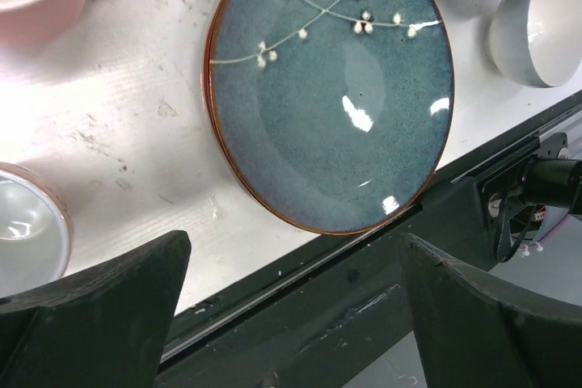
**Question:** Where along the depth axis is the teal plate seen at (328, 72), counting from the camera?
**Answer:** 26 centimetres

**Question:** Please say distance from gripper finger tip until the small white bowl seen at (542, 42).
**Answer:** 39 centimetres

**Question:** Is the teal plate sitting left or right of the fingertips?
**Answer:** Right

